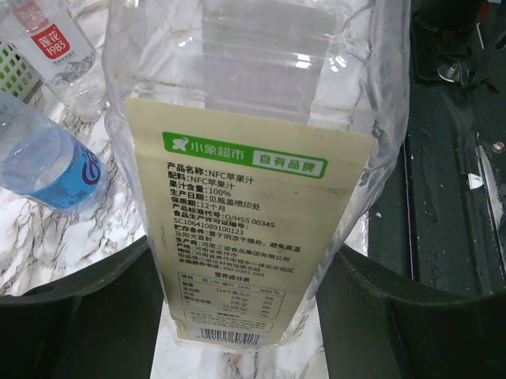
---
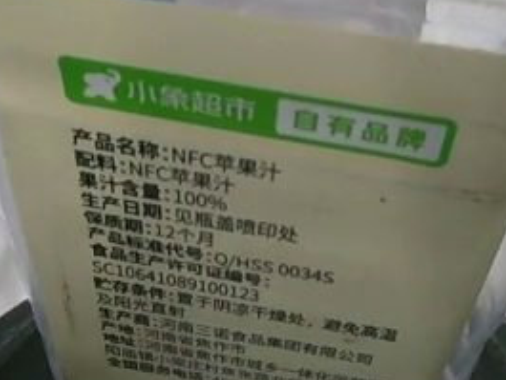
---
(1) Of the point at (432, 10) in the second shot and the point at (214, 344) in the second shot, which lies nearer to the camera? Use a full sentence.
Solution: Between the point at (432, 10) in the second shot and the point at (214, 344) in the second shot, the one that comes first in depth is the point at (432, 10) in the second shot.
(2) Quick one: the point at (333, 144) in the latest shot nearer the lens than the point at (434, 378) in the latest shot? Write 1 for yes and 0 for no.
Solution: 1
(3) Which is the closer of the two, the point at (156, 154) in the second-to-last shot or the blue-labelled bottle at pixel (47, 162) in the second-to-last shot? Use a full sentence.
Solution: For the point at (156, 154) in the second-to-last shot versus the blue-labelled bottle at pixel (47, 162) in the second-to-last shot, closer to the camera is the point at (156, 154) in the second-to-last shot.
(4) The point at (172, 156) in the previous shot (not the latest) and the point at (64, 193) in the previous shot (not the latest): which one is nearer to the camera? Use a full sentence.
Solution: Checking the point at (172, 156) in the previous shot (not the latest) against the point at (64, 193) in the previous shot (not the latest), the one with less depth is the point at (172, 156) in the previous shot (not the latest).
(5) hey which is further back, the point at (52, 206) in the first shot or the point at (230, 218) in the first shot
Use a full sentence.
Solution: Seen from the camera, of the point at (52, 206) in the first shot and the point at (230, 218) in the first shot the further one is the point at (52, 206) in the first shot.
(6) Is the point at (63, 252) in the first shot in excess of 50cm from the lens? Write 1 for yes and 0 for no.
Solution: 0
